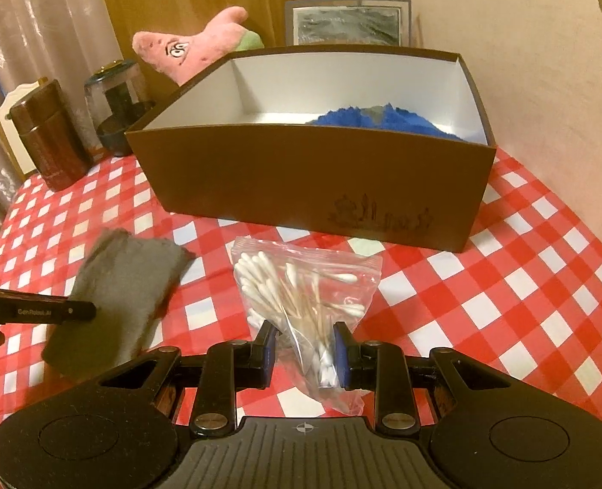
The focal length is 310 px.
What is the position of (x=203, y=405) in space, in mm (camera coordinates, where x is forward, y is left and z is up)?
(61, 21, -35)

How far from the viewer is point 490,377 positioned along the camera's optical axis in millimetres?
68

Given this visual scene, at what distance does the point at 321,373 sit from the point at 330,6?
554mm

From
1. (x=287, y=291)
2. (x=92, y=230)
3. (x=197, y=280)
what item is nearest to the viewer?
(x=287, y=291)

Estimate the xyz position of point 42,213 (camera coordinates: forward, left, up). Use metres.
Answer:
(0.434, 0.466, 0.059)

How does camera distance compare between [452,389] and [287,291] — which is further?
[287,291]

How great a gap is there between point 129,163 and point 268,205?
13.00 inches

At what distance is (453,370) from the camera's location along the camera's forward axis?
0.07 m

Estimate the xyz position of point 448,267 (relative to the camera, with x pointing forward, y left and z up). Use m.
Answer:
(0.266, -0.133, -0.020)

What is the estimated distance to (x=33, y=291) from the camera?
12.45 inches

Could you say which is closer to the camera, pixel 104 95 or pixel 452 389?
pixel 452 389

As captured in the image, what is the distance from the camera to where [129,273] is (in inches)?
12.12

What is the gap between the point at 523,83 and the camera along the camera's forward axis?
0.960 feet

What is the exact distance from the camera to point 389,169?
0.754ft

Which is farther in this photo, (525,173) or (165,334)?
(525,173)

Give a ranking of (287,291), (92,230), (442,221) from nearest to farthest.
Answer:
(287,291), (442,221), (92,230)

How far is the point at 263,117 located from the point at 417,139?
1.146ft

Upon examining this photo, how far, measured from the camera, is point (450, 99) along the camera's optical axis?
37.3cm

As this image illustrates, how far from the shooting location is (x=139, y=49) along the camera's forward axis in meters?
0.44

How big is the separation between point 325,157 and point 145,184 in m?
0.31

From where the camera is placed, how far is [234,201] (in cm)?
31.5

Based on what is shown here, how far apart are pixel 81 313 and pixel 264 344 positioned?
0.26 metres

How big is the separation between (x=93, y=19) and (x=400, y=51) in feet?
4.34
